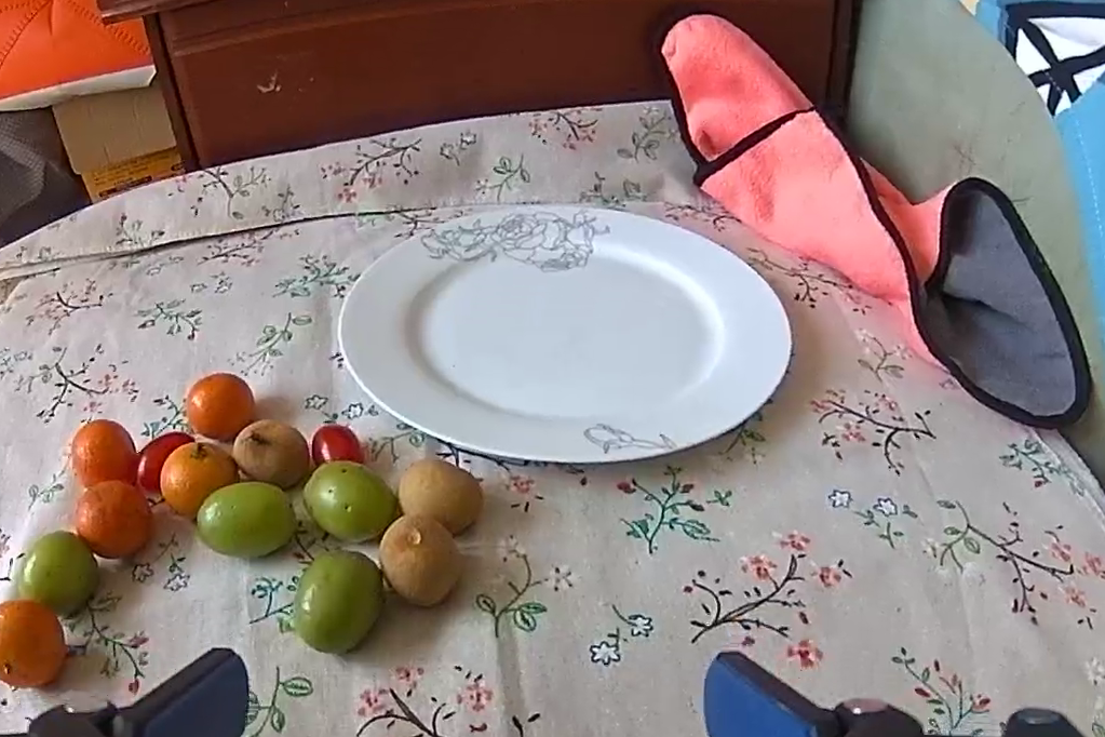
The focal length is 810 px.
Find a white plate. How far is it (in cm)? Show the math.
Position in the image: (563, 332)
Opposite edges: (335, 335), (792, 335)
Apparent size = 792 - 335 = 457 px
Physical size ~ 20.6 cm
Depth = focal length * physical size / apparent size = 810 * 20.6 / 457 = 36.5 cm
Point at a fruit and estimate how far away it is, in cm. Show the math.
Position in the image: (271, 501)
Opposite edges: (246, 482), (246, 559)
Apparent size = 559 - 482 = 77 px
Physical size ~ 2.8 cm
Depth = focal length * physical size / apparent size = 810 * 2.8 / 77 = 29.5 cm
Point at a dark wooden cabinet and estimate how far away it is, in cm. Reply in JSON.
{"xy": [508, 39], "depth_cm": 44.4}
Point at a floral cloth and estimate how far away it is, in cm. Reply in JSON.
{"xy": [812, 587], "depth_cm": 26.0}
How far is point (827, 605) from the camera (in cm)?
25.5
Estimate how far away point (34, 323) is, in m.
0.43
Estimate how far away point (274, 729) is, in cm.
24.2
